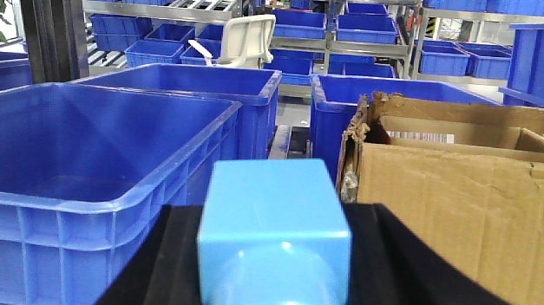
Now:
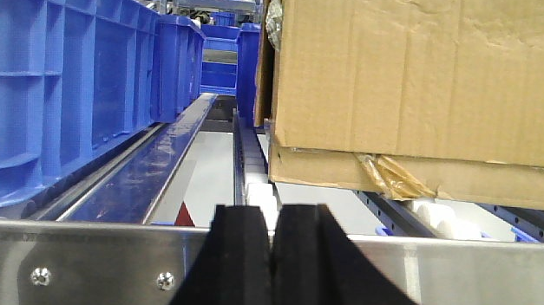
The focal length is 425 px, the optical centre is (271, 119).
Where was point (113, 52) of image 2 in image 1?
[200, 185]
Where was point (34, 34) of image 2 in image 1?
hidden
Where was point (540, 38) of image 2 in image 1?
out of view
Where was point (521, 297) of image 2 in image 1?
out of view
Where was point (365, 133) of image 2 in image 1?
hidden
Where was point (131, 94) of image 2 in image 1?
hidden
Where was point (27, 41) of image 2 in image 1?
hidden
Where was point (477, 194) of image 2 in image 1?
out of view
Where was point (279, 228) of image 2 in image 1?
on the gripper
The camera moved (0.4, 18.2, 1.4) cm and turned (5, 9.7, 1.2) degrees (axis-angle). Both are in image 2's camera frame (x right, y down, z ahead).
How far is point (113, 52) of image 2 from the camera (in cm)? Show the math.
Match in image 1: (200, 185)
Lens distortion: small
With the camera's turn undone = (200, 185) rotated by (-5, -9.7, -1.2) degrees = (123, 230)
Disparity in y = 230 − 52 = 178 px
Pixels from centre = 230 − 119 = 111 px
Depth = (focal length × move down − pixels from centre × move ahead) / disparity = (425 × 18.2 − 111 × 1.4) / 178 = (7735 − 155.4) / 178 = 7579.6 / 178 = 42.6 cm
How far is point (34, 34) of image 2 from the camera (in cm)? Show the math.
Match in image 1: hidden, so can't triangulate
Depth ≈ 26.9 cm
